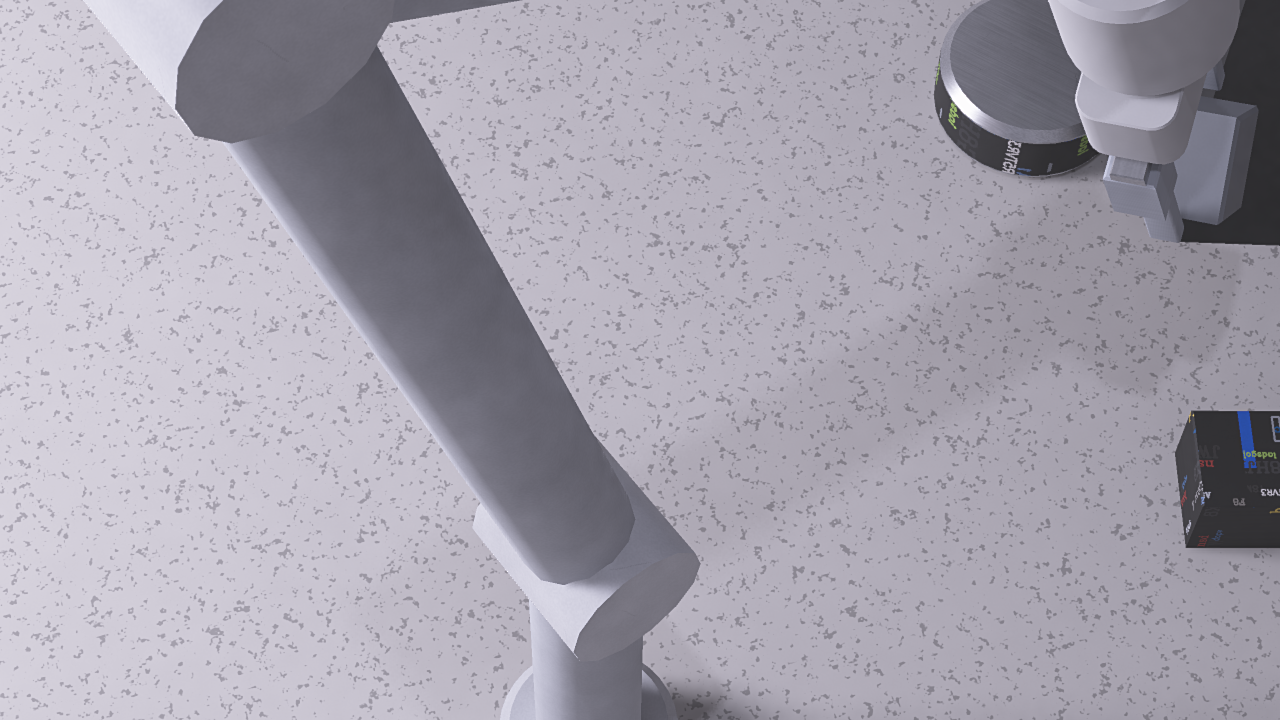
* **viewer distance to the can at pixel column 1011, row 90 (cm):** 121
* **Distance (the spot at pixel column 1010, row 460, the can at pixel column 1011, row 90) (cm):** 17
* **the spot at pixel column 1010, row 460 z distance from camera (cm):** 115
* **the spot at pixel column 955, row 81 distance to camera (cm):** 121
